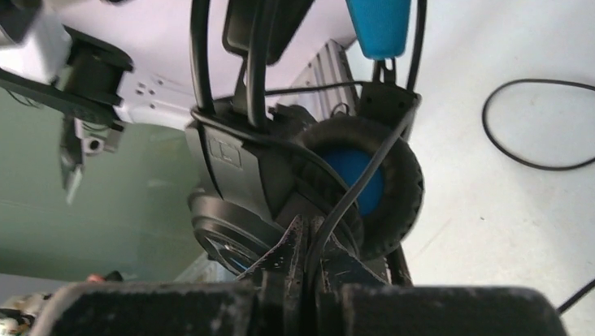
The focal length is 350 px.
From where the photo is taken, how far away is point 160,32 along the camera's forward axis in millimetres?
707

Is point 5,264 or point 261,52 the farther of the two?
point 5,264

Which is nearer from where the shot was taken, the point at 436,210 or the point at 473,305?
the point at 473,305

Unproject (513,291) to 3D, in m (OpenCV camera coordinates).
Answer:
(0.021, 0.012, 0.032)

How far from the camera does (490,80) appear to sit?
399 mm

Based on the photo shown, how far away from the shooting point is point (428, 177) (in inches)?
16.97

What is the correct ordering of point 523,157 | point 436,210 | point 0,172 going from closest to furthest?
1. point 523,157
2. point 436,210
3. point 0,172

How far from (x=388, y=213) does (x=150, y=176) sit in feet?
4.617

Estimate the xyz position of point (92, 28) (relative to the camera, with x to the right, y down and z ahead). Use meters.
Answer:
(-0.394, -0.268, 0.689)

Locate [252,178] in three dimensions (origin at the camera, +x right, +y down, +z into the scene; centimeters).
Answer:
(-2.1, 0.5, 16.4)

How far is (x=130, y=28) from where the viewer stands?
27.33 inches

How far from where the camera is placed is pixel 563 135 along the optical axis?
12.49 inches

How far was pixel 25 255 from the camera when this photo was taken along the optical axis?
1.693 m

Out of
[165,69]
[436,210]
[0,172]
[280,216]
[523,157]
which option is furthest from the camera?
[0,172]

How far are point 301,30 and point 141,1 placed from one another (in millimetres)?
304

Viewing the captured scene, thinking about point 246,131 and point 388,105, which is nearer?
point 246,131

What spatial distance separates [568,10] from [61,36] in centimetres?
53.4

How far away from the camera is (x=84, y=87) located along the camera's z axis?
432mm

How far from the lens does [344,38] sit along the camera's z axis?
749mm

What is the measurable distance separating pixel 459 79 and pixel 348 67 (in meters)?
0.274

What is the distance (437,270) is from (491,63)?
0.251 meters

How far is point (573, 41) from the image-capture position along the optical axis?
1.104 feet

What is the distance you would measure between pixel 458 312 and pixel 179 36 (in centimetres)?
78.3
